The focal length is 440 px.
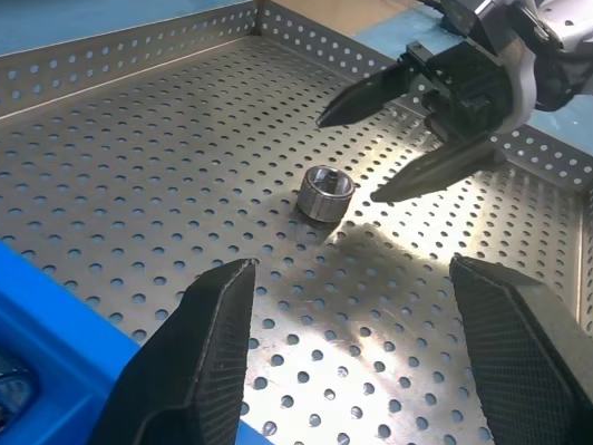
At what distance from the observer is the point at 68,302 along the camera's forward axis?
0.143m

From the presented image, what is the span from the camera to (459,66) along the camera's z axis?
0.901 feet

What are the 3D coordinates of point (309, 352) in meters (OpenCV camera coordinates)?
(0.007, 0.066, 0.219)

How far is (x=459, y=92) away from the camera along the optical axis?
0.266 m

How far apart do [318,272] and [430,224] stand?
0.366 feet

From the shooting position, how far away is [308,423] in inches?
7.56

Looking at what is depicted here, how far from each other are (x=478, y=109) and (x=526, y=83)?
1.15 inches

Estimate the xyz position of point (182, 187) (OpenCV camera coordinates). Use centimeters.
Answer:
(-7.4, -2.2, 28.7)

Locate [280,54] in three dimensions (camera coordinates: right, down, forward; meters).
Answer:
(-0.017, -0.182, 0.480)

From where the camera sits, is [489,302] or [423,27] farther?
[423,27]

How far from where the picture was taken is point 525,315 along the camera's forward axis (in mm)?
73

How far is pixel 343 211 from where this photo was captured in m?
0.290

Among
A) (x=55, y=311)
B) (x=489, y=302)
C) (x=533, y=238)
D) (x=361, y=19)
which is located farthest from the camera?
(x=361, y=19)

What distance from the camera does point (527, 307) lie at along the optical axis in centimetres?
7.3

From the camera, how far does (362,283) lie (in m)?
0.264

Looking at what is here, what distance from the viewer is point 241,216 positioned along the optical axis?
28.0 cm

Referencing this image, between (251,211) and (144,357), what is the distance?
0.724 feet

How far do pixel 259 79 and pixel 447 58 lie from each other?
0.643 feet

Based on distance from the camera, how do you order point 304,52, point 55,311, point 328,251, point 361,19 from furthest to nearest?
1. point 361,19
2. point 304,52
3. point 328,251
4. point 55,311

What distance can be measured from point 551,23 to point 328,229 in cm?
18.3

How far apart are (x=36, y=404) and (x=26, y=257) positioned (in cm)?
9.2

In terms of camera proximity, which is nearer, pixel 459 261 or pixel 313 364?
pixel 459 261

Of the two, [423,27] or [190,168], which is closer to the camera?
[190,168]
